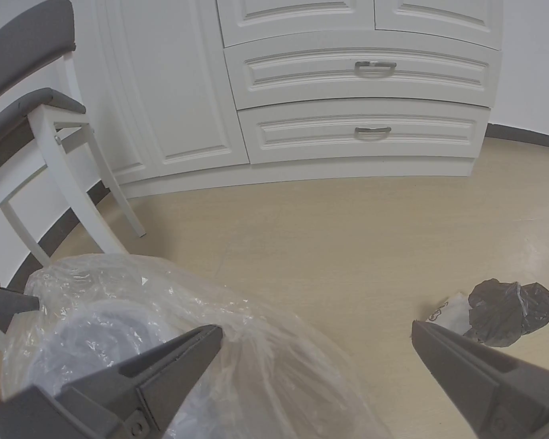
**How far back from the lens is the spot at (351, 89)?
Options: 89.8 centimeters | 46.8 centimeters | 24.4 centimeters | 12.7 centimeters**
46.8 centimeters

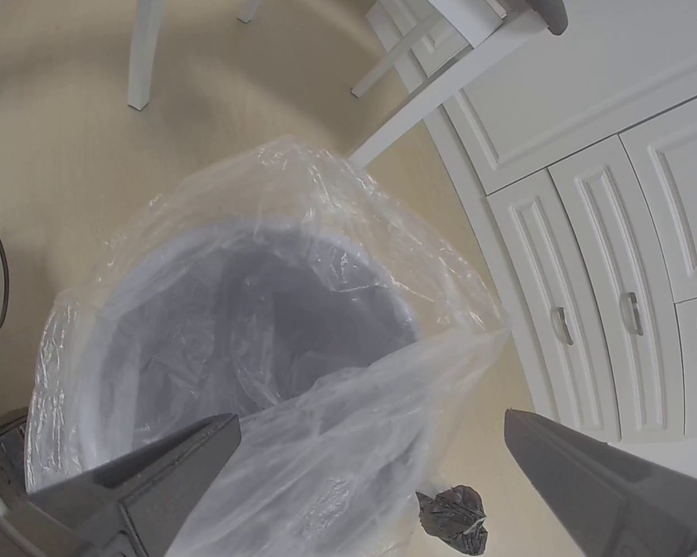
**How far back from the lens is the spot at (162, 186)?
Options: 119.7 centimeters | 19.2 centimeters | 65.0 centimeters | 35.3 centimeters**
35.3 centimeters

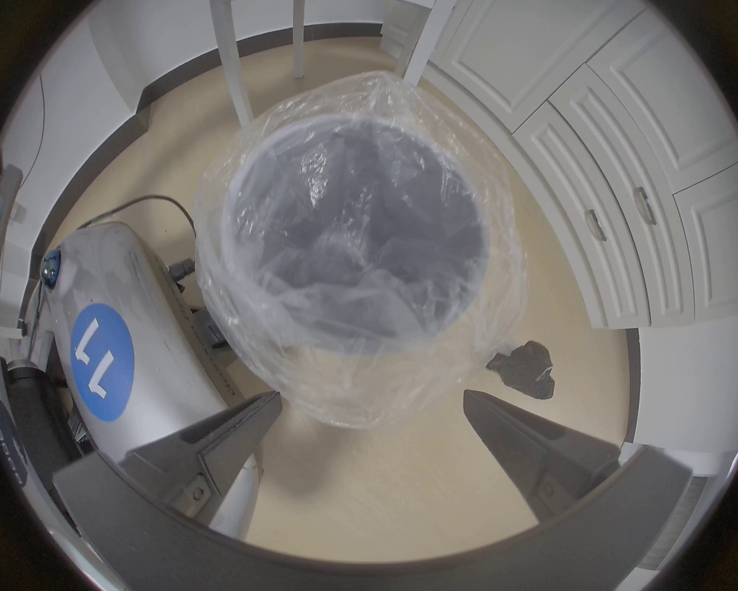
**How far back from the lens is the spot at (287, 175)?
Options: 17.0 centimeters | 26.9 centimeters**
17.0 centimeters

